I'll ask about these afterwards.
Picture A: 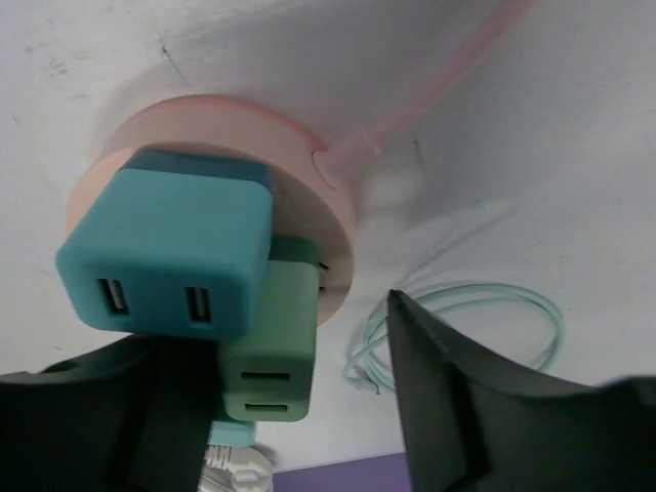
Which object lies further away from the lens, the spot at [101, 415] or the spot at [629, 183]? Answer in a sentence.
Between the spot at [101, 415] and the spot at [629, 183], the greater distance from the camera belongs to the spot at [629, 183].
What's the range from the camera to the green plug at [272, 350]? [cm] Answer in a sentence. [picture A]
Measured from the camera, the green plug at [272, 350] is 9.8 cm away.
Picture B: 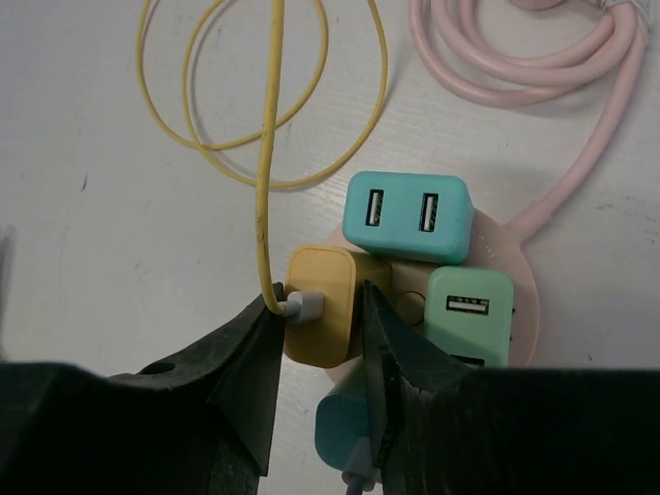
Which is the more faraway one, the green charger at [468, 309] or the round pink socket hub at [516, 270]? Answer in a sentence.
Ranking the green charger at [468, 309] and the round pink socket hub at [516, 270] by depth, the farther comes out as the round pink socket hub.
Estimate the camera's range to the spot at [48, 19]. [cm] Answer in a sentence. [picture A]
The spot at [48, 19] lies at roughly 11.5 cm from the camera.
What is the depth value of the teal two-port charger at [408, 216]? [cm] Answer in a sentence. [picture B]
The teal two-port charger at [408, 216] lies at roughly 13.0 cm from the camera.
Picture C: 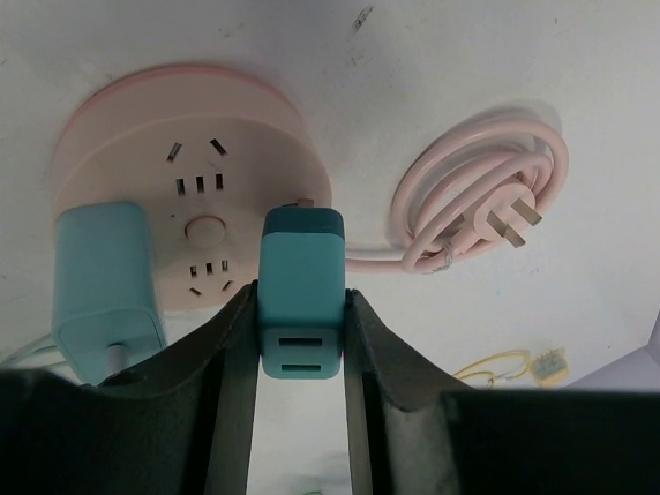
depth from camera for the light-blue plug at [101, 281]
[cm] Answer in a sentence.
Seen from the camera, the light-blue plug at [101, 281] lies at a depth of 12.3 cm.
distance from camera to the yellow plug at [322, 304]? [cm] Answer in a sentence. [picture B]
The picture puts the yellow plug at [322, 304] at a depth of 12.4 cm.
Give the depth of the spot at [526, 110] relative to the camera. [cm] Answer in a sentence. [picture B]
The spot at [526, 110] is at a depth of 17.3 cm.
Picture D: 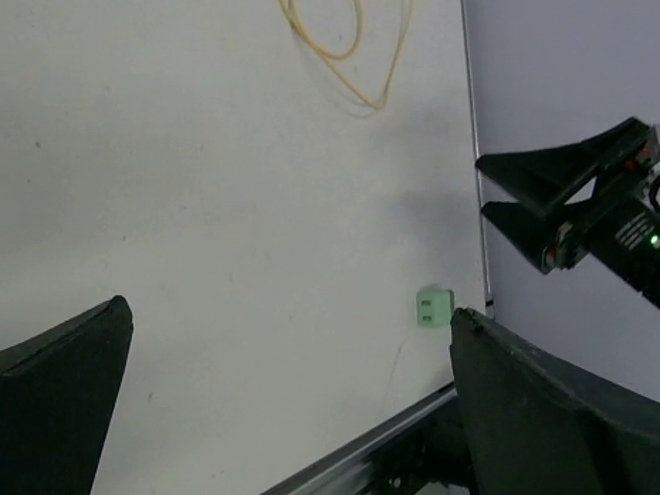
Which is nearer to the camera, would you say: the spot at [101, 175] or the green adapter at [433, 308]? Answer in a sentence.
In the depth comparison of the spot at [101, 175] and the green adapter at [433, 308], the closer one is the spot at [101, 175].
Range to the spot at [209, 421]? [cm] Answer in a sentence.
The spot at [209, 421] sits 41.6 cm from the camera.
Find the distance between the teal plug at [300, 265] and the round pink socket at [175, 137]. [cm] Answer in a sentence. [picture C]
Going straight from the teal plug at [300, 265] to the round pink socket at [175, 137] covers 5.4 cm.
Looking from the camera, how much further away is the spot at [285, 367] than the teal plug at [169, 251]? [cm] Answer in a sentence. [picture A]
The spot at [285, 367] is farther from the camera than the teal plug at [169, 251] by 2.1 cm.
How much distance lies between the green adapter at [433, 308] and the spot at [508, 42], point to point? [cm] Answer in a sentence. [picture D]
The segment joining the green adapter at [433, 308] and the spot at [508, 42] has a length of 43.7 cm.
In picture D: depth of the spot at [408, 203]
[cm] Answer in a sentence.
The spot at [408, 203] lies at roughly 64.8 cm from the camera.
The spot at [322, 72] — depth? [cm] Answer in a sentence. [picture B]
The distance between the lens and the spot at [322, 72] is 20.5 cm.
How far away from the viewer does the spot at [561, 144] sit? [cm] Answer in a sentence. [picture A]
The z-distance from the camera to the spot at [561, 144] is 13.6 cm.
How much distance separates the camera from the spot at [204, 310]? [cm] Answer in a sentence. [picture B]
Measured from the camera, the spot at [204, 310] is 22.4 cm away.
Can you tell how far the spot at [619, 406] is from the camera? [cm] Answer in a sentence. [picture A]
Seen from the camera, the spot at [619, 406] lies at a depth of 3.7 cm.
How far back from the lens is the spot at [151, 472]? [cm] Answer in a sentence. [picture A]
The depth at the spot at [151, 472] is 8.4 cm.
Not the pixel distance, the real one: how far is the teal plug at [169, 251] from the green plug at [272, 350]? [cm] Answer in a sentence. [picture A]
Taking depth into account, the teal plug at [169, 251] and the green plug at [272, 350] are 3.5 cm apart.
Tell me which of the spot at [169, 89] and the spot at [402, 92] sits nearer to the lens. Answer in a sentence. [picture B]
In the comparison between the spot at [169, 89] and the spot at [402, 92], the closer to the camera is the spot at [402, 92].
